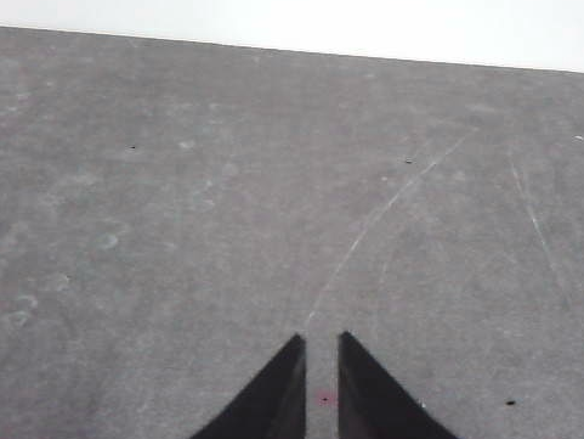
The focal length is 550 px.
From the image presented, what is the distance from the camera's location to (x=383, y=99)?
1.905 ft

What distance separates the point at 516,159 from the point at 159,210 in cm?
31.2

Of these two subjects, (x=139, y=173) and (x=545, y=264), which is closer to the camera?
(x=545, y=264)

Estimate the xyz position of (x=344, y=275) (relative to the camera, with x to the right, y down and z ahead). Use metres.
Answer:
(0.032, 0.034, 0.329)

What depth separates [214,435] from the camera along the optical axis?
0.265ft

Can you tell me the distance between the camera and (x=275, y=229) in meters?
0.364

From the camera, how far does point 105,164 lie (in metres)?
0.415

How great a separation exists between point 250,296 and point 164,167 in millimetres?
157

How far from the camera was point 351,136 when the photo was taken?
49.4 centimetres

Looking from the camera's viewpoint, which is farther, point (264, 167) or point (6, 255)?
point (264, 167)

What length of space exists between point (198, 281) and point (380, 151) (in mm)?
227

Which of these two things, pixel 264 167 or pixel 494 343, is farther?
pixel 264 167

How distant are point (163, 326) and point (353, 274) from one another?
0.378ft

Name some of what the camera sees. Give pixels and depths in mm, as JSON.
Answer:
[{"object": "desktop", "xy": [384, 217], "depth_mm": 386}]

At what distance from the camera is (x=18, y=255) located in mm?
322

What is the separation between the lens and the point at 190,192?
1.288ft

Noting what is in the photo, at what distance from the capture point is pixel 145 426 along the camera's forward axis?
9.28 inches

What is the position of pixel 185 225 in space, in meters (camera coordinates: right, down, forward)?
(-0.069, 0.004, 0.359)
